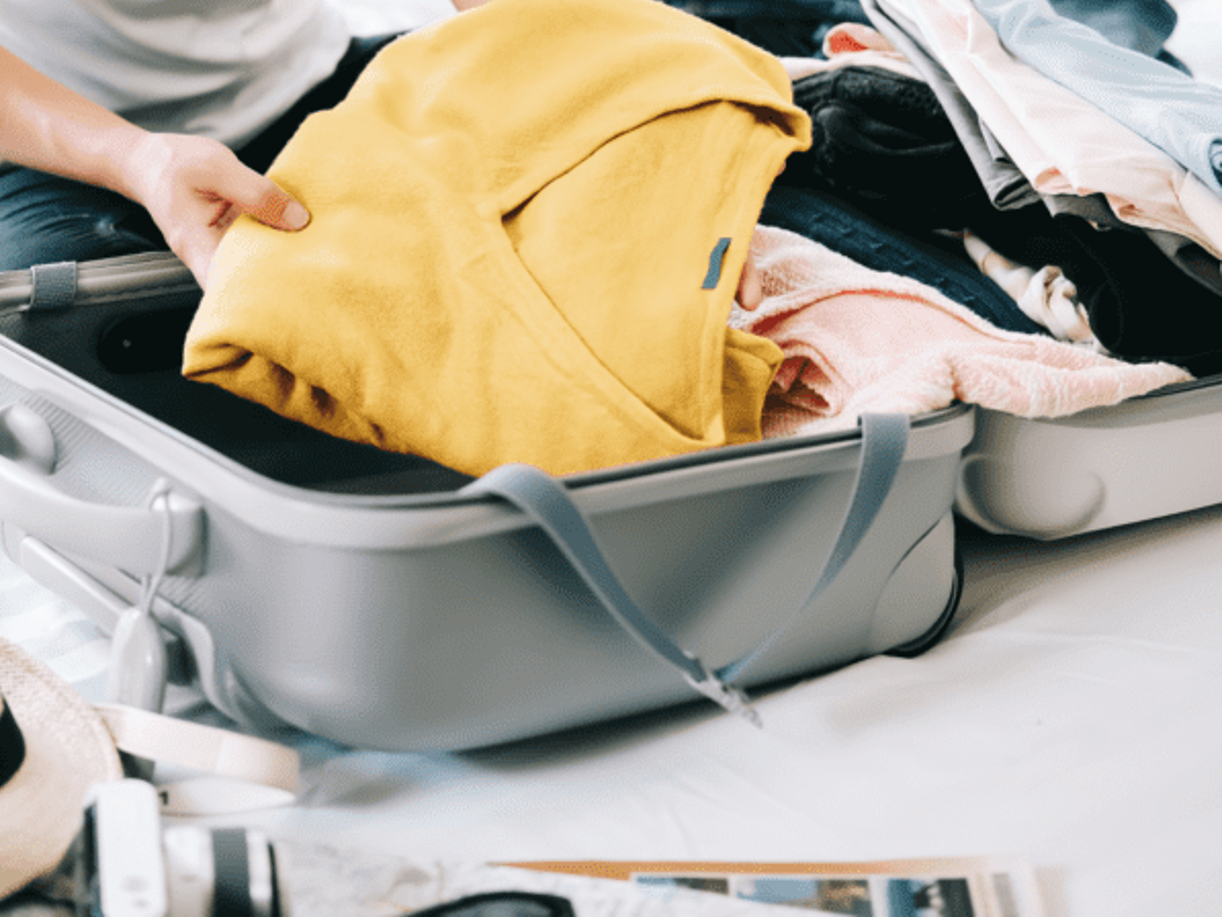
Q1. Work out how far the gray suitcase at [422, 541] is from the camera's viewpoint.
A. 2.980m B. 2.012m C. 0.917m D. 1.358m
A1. C

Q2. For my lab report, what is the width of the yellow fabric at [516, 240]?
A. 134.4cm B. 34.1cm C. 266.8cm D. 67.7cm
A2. B

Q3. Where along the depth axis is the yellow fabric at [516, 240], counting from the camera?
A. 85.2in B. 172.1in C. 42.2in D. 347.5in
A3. C

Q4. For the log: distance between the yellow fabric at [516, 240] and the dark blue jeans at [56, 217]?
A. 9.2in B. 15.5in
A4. B

